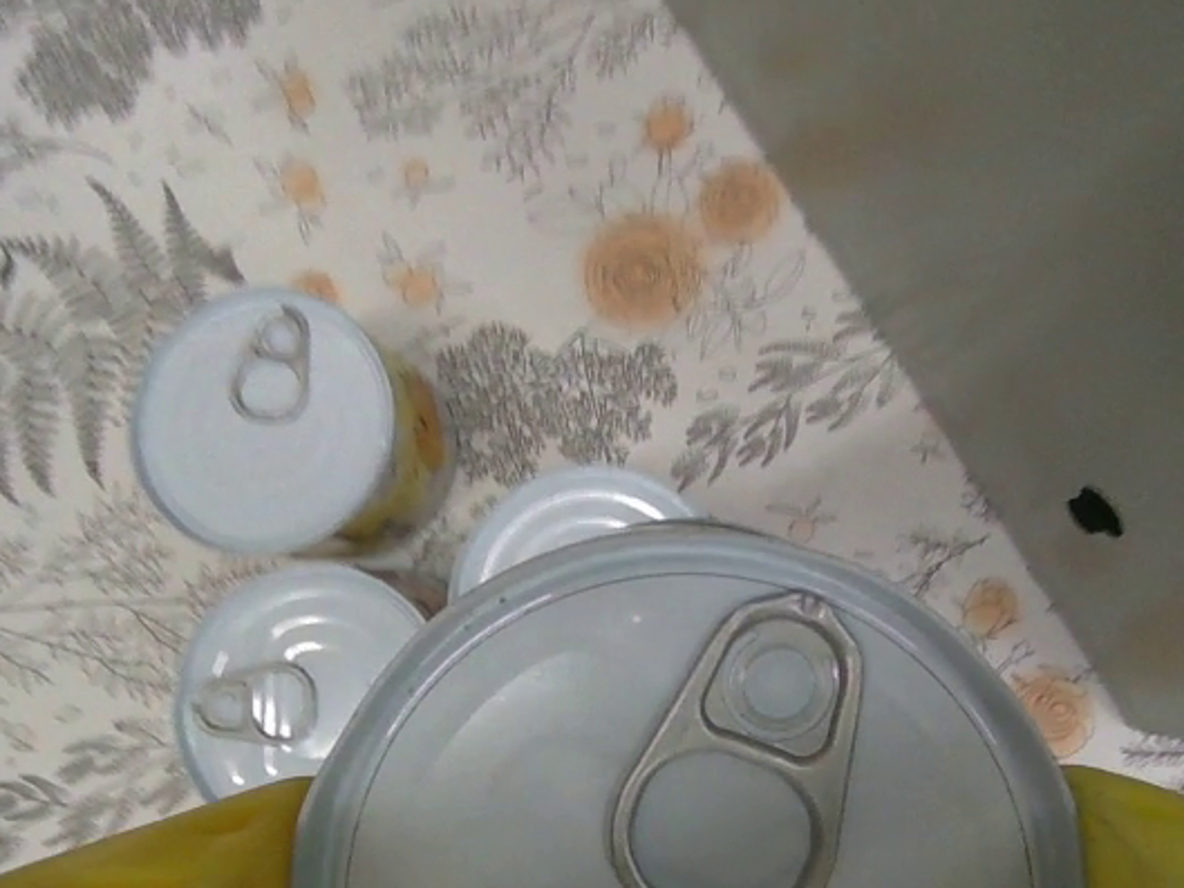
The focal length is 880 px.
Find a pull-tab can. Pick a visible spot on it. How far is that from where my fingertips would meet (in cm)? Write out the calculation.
Where the fingertips would meet: at (691, 819), depth ≈ 9.4 cm
Pull-tab can: at (690, 815), depth ≈ 8.1 cm
Forward = object depth − fingertip depth = 8.1 − 9.4 = -1.3 cm
Right of the fingertips ≈ 0.0 cm
Down from the fingertips ≈ -0.5 cm
Total distance = √(forward² + right² + down²) = √((-1.3)² + 0.0² + (-0.5)²) = 1.4 cm
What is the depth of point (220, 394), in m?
0.239
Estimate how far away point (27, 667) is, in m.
0.294
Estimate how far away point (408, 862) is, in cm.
7.9
